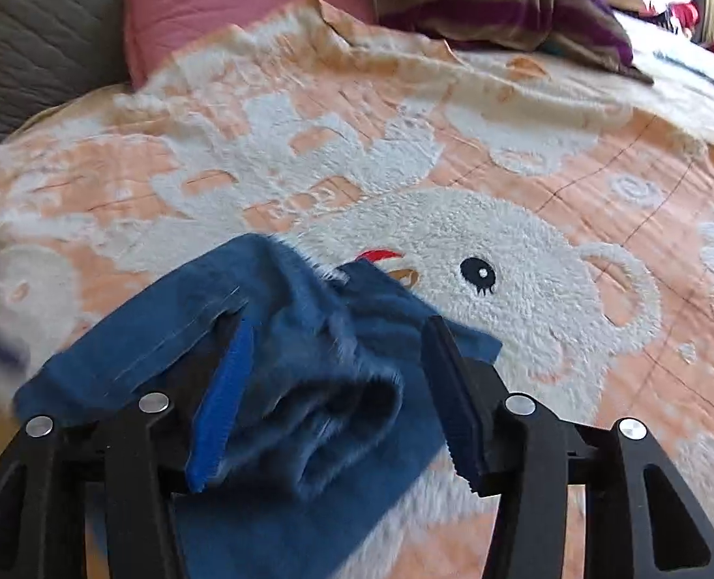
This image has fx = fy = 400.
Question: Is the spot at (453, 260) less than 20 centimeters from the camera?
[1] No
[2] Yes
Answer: [1] No

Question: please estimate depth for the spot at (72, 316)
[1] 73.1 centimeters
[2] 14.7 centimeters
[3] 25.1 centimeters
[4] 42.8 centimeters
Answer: [3] 25.1 centimeters

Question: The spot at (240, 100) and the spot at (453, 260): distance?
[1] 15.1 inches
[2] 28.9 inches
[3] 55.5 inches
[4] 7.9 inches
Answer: [1] 15.1 inches

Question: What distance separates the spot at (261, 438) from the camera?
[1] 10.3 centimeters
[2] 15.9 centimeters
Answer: [2] 15.9 centimeters

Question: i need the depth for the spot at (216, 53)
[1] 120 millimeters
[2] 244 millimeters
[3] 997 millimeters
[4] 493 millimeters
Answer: [4] 493 millimeters

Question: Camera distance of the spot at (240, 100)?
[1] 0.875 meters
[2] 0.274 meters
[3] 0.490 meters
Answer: [3] 0.490 meters

